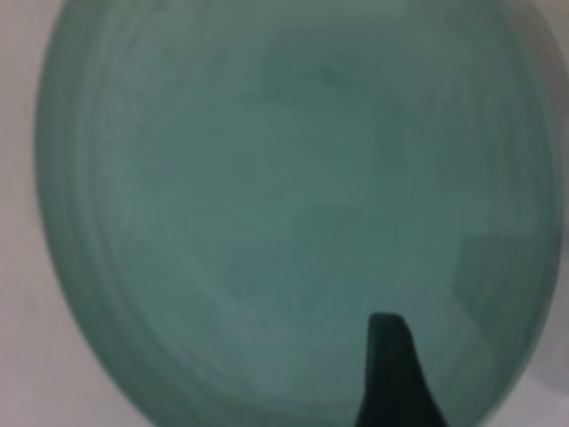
Q1. If you measured from the camera, would the surface at (98, 129) or the surface at (211, 28) be closer? Answer in JSON.
A1. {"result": "surface at (211, 28)"}

Q2. Find the depth of the surface at (480, 52). (Unit: millimetres) A rough figure will do. Answer in JSON.
A2. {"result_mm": 153}

Q3. Along the viewing direction, how far away is the surface at (49, 321) (millimetres)? A rough figure will do. Answer in JSON.
A3. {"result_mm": 292}

Q4. How far away does the surface at (493, 294) sit from the point where this was shot (millimetres)? A rough figure will do. Answer in JSON.
A4. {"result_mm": 163}

Q5. In this picture, how far from the camera is the surface at (179, 80) (millimetres)? A rough figure will do. Answer in JSON.
A5. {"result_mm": 211}

Q6. Q: distance between the surface at (98, 129) and the surface at (211, 28) (millimetres)? A rough figure will do. Answer in JSON.
A6. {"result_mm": 75}

